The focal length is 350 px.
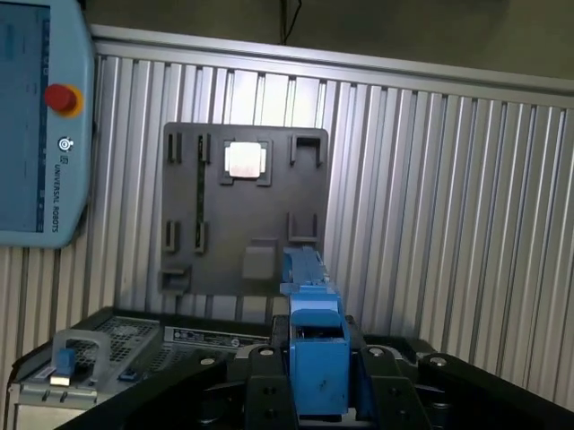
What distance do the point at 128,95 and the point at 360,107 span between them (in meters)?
0.291

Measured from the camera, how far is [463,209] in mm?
461

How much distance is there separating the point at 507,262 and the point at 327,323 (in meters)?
0.439

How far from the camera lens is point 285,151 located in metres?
0.440

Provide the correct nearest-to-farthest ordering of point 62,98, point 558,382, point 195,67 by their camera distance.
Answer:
point 62,98 → point 195,67 → point 558,382

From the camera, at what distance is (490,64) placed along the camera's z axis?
1242mm

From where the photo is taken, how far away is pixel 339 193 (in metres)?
0.453

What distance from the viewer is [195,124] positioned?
436 millimetres

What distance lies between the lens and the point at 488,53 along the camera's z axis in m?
1.240

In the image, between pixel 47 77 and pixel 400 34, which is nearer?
pixel 47 77

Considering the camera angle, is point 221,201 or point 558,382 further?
point 558,382

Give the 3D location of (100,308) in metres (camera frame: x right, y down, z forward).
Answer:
(-0.239, 0.115, 0.448)

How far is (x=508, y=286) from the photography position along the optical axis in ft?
1.524

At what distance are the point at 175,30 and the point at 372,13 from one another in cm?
69.0

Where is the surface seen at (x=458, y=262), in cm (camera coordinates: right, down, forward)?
(22.6, 5.7, 46.1)

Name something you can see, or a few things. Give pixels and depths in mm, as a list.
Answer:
- teach pendant (36, 116): 403 mm

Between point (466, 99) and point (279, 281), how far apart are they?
0.337 meters

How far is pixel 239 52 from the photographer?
17.25 inches
